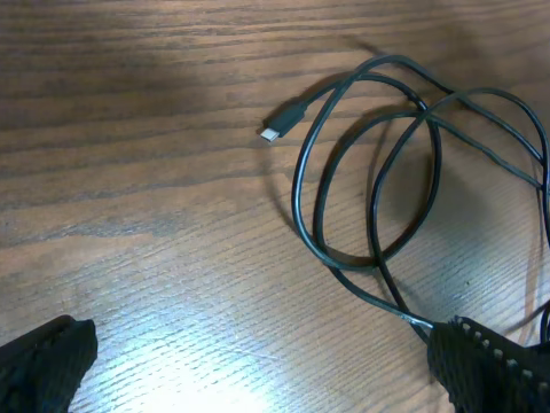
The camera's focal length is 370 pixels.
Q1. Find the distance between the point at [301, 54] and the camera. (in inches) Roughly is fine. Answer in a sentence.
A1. The point at [301, 54] sits 9 inches from the camera.

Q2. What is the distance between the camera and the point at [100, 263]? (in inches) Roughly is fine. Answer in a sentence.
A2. The z-distance from the camera to the point at [100, 263] is 6 inches.

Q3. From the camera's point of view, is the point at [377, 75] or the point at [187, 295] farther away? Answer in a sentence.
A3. Given the point at [187, 295] and the point at [377, 75], the farther one from the lens is the point at [377, 75].

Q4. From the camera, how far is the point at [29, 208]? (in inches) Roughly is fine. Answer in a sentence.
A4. The point at [29, 208] sits 6 inches from the camera.

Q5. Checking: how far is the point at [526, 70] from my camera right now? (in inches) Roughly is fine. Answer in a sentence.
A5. From where the picture was taken, the point at [526, 70] is about 13 inches away.

